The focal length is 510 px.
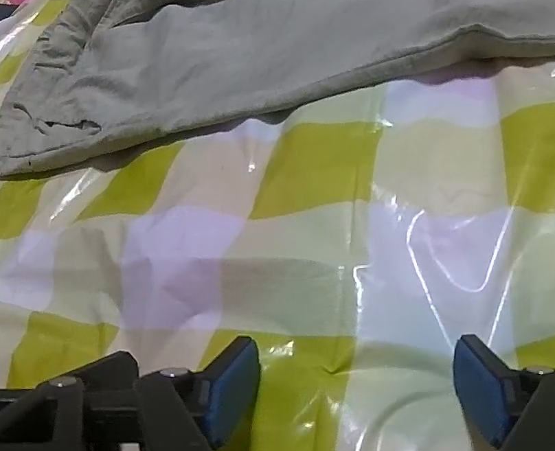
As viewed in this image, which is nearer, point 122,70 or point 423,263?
point 423,263

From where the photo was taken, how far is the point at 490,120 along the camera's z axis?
0.205 m

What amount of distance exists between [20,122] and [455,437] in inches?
15.03

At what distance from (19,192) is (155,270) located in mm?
167

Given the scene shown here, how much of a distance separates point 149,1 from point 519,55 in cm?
30.6

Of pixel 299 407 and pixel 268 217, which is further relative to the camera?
pixel 268 217

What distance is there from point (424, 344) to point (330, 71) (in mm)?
163

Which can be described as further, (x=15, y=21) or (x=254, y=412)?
(x=15, y=21)

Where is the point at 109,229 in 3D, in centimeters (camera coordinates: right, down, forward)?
(-8.7, 0.2, 25.4)

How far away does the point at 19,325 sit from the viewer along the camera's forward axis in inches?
9.30

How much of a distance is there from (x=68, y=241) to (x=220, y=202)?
96mm

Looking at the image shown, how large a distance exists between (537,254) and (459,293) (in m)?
0.031

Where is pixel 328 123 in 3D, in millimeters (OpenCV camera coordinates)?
(24, -48, 238)

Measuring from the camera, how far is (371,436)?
0.459 feet

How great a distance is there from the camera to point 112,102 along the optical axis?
0.329 meters

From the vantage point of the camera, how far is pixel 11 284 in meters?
0.262

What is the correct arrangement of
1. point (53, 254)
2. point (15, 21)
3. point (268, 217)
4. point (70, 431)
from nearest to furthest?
1. point (70, 431)
2. point (268, 217)
3. point (53, 254)
4. point (15, 21)

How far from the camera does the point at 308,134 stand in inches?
9.39

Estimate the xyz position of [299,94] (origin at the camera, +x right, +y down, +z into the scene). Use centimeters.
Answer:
(1.0, -6.7, 25.7)

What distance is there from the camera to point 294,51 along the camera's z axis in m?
0.285

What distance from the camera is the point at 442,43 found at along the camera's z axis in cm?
23.4

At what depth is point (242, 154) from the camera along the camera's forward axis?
24.7cm

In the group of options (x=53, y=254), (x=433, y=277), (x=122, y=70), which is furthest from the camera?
(x=122, y=70)
